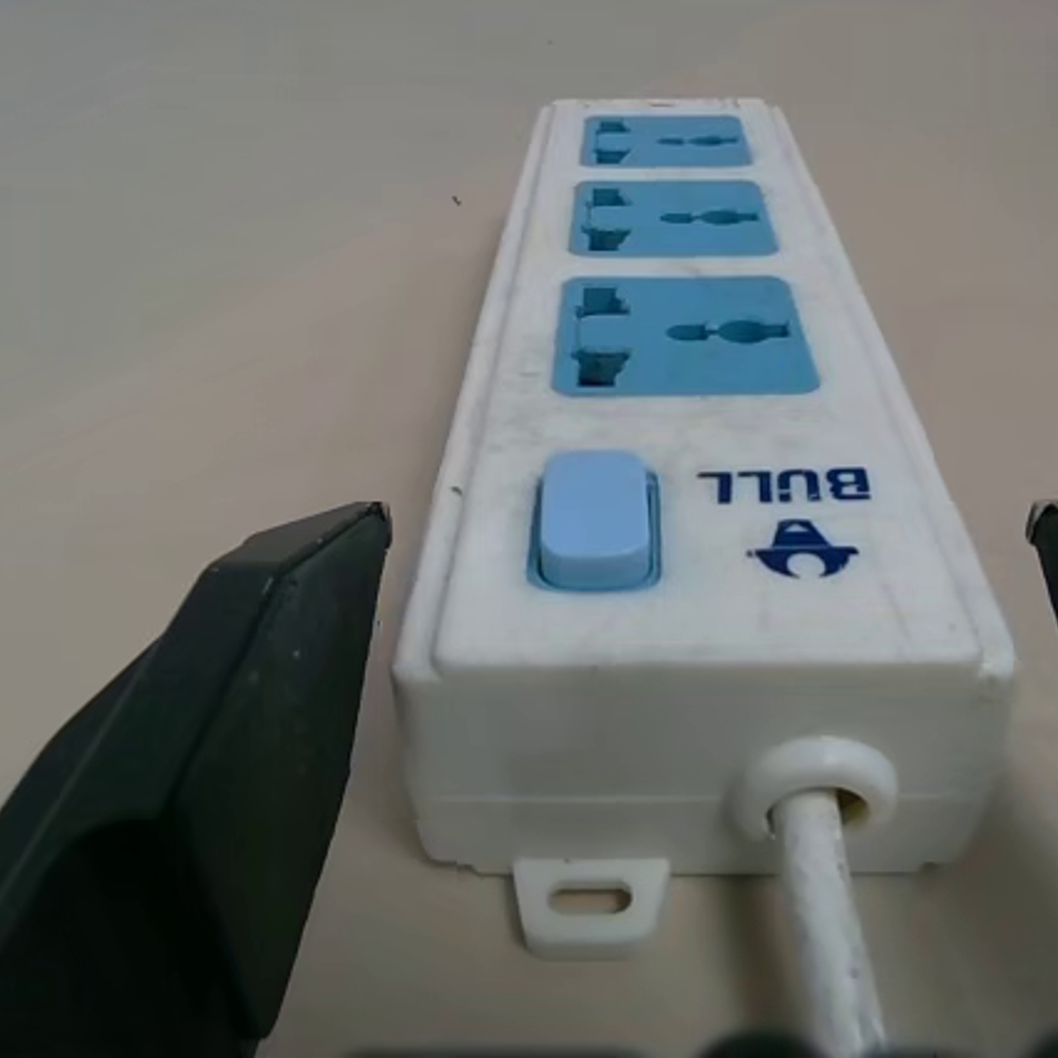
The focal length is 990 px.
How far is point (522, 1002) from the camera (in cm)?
9.4
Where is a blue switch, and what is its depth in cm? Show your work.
Position in the image: (597, 535)
Opposite edges: (537, 520), (656, 520)
Apparent size = 656 − 537 = 119 px
Physical size ≈ 1.2 cm
Depth = focal length × physical size ÷ apparent size = 990 × 1.2 ÷ 119 = 10.0 cm
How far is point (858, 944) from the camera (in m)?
0.081
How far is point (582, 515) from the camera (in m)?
0.096
